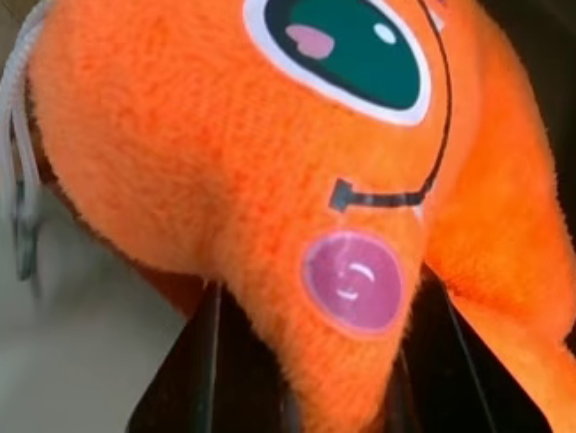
1. What's the camera's distance to the spot at x=472, y=263 in cm? Round it. Just the number.
11
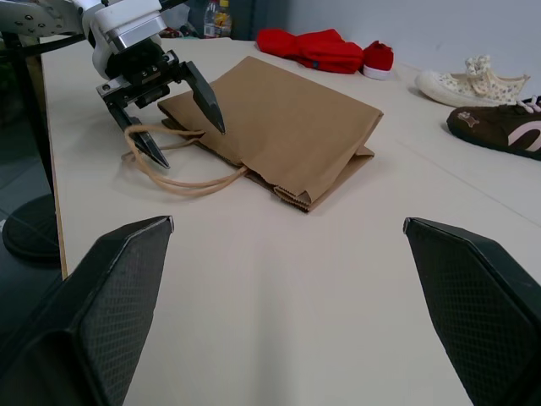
2. What's the camera's distance to the spot at x=455, y=150 in cm? Round it. Just the number.
44
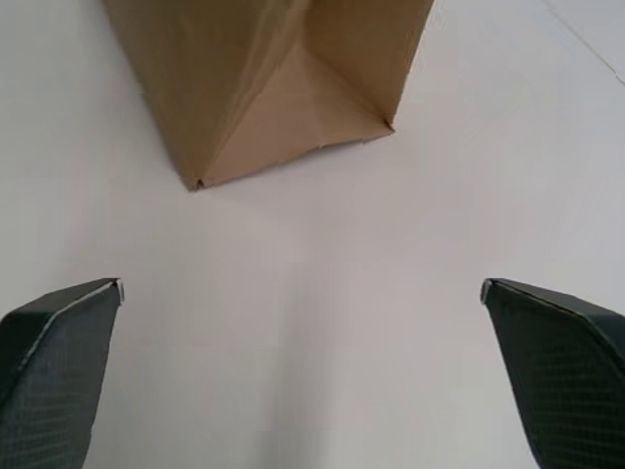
3. What's the camera's distance to the spot at x=288, y=307 in cm? Round it. Just the number.
19
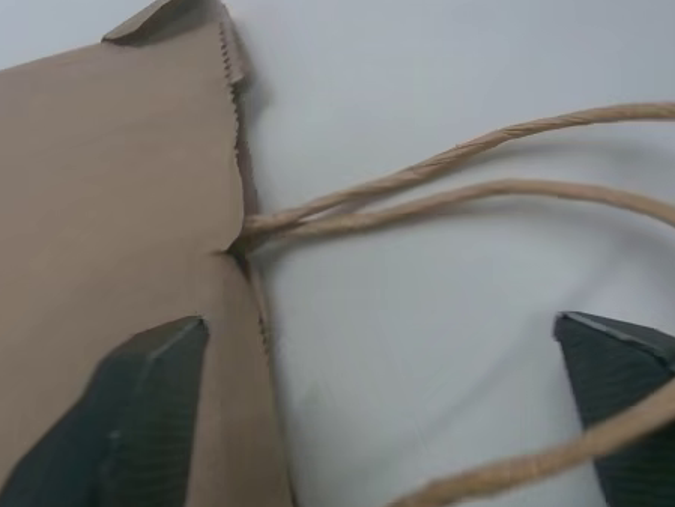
4. What's the camera's distance to the spot at x=163, y=59 in cm? Round it. Just the number.
17
